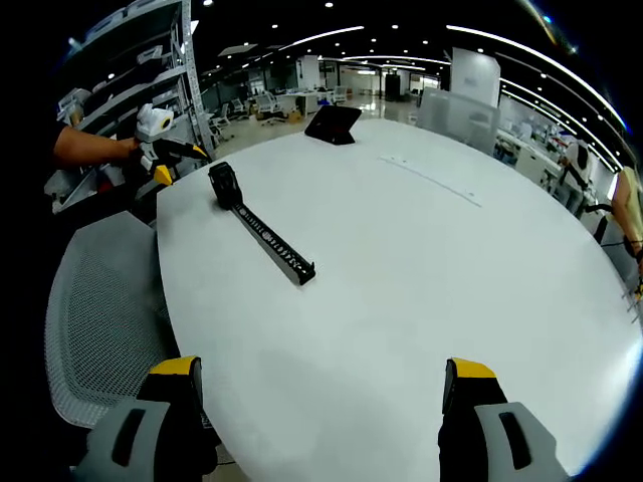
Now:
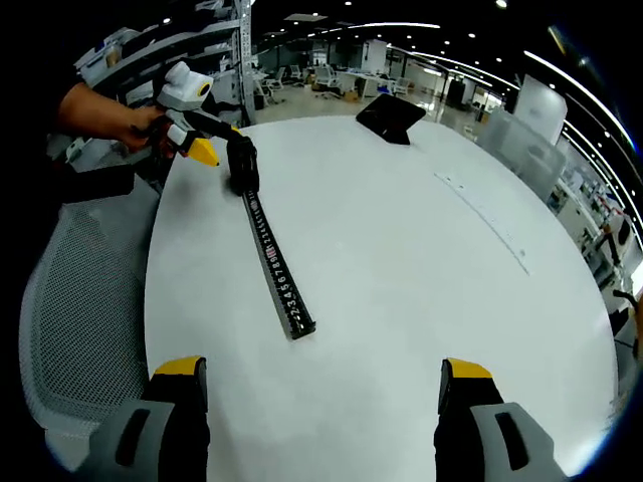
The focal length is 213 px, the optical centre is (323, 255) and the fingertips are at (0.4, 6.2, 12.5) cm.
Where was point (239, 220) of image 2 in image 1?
[233, 227]
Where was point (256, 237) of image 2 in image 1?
[255, 233]
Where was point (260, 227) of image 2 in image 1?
[255, 226]
